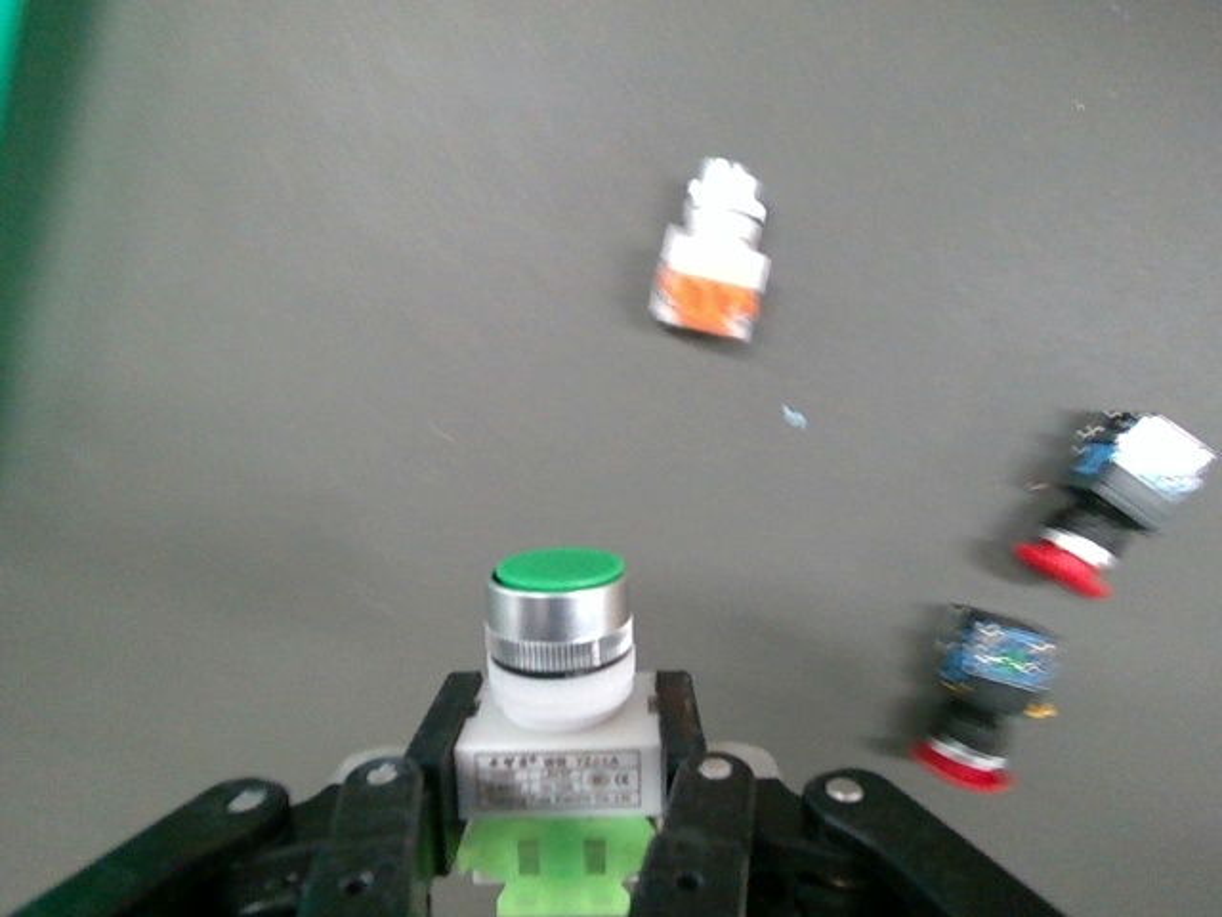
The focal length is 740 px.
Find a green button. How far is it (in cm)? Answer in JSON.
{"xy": [554, 568], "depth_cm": 13.9}
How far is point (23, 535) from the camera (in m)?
0.340
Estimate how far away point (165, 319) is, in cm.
32.4
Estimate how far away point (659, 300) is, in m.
0.304
